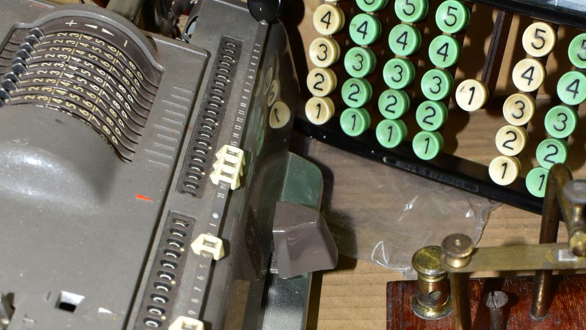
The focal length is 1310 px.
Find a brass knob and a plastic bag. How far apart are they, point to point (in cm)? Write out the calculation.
Brass knob: at (430, 285), depth ≈ 49.4 cm
Plastic bag: at (390, 209), depth ≈ 59.0 cm
Offset across the image ≈ 4.0 cm
Depth offset = 59.0 − 49.4 = 9.6 cm
Straight-line distance = √(offset across the image² + depth offset²) = √(4.0² + 9.6²) = 10.4 cm
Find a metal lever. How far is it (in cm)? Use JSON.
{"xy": [574, 222], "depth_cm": 40.0}
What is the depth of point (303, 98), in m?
0.573
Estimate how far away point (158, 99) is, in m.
0.468
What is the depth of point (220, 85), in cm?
48.1
